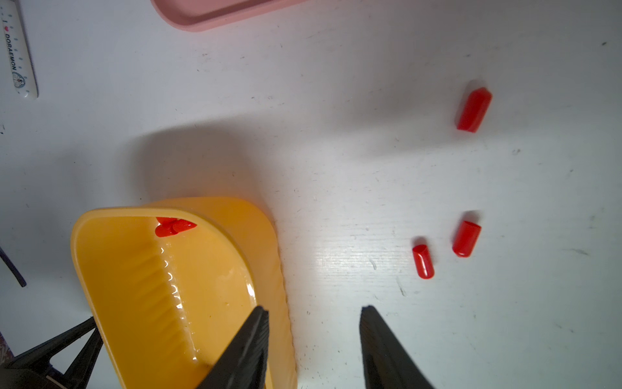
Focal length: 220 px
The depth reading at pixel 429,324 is 18.0 cm.
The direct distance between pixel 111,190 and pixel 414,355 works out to 34.1 cm.
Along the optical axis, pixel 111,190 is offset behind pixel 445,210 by 8.4 cm.
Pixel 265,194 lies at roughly 18.9 cm from the camera.
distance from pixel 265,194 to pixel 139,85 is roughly 14.7 cm
